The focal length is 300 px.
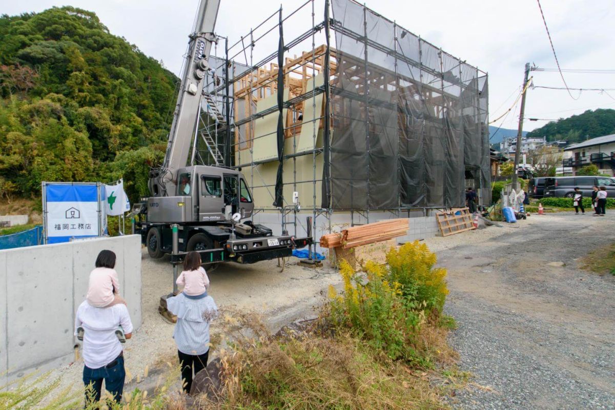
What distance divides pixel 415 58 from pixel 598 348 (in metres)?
12.0

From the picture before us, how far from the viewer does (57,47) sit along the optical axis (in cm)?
2844

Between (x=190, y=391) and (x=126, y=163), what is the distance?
21296 millimetres

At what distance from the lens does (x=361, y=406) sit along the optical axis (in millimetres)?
2049

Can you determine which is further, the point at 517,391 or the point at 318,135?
the point at 318,135

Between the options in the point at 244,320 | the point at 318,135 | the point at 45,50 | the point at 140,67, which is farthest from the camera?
the point at 140,67

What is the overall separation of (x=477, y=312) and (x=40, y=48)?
128 ft

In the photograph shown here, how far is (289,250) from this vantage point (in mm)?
6551

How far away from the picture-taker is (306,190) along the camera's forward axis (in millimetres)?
10820

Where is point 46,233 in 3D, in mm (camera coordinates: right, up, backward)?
(-5611, -611, -6438)

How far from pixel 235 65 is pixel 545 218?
728 inches

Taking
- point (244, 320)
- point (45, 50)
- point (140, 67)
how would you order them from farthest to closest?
point (140, 67) → point (45, 50) → point (244, 320)

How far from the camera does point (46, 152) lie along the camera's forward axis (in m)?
22.0

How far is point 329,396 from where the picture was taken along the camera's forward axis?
2064 millimetres

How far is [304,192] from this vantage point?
35.8 feet

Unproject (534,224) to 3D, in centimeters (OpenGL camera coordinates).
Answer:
(1058, -92, -1395)

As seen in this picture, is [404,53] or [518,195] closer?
[404,53]

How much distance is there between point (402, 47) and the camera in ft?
39.5

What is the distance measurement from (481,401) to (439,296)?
1406 millimetres

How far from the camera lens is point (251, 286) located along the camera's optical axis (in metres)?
6.34

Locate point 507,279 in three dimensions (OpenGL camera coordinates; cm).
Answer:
(426, -159, -637)

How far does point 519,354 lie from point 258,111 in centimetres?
1172

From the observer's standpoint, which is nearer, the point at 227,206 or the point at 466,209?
the point at 227,206
